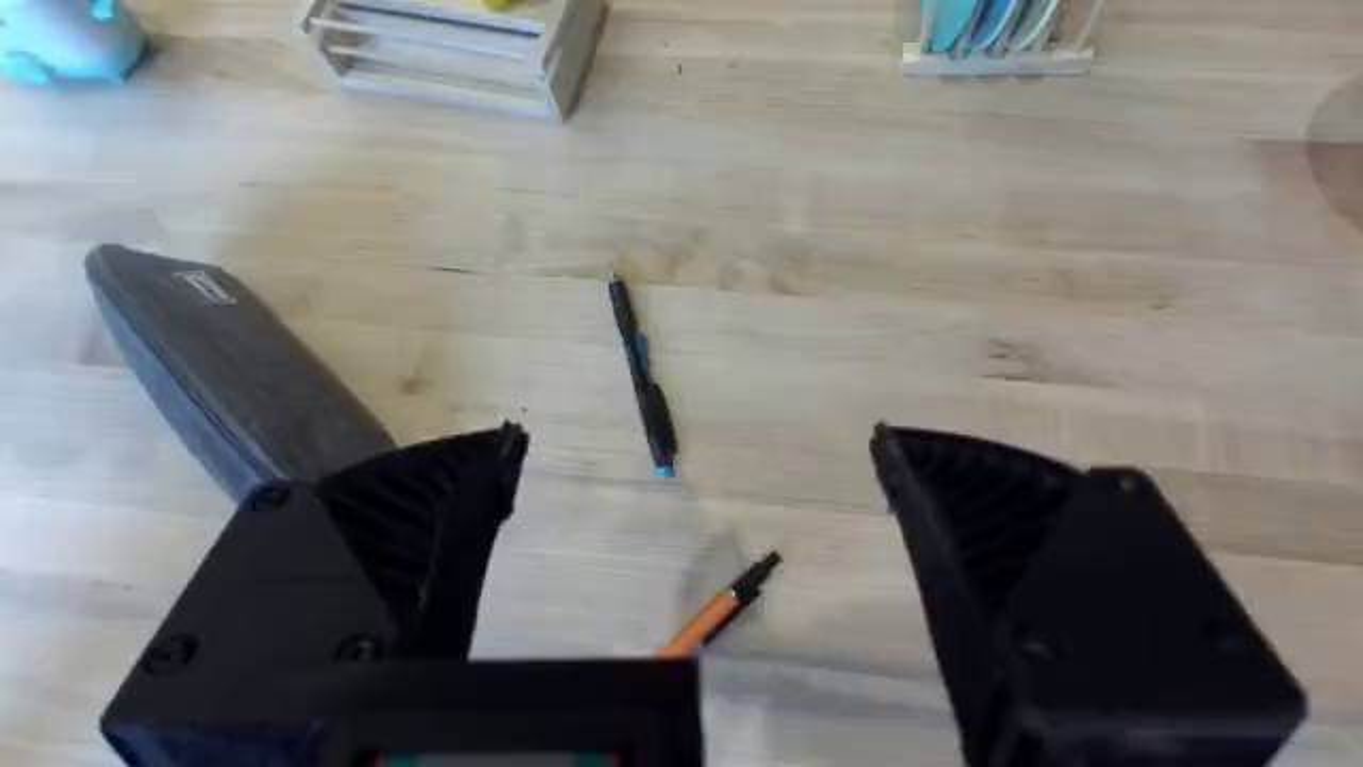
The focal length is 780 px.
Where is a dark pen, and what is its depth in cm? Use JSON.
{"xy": [654, 414], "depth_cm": 48.8}
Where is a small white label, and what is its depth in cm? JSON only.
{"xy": [196, 278], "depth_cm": 50.2}
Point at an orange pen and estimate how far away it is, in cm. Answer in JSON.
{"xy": [740, 595], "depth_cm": 45.2}
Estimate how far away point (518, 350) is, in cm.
51.7
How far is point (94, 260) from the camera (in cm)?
46.6
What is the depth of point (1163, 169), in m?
0.519
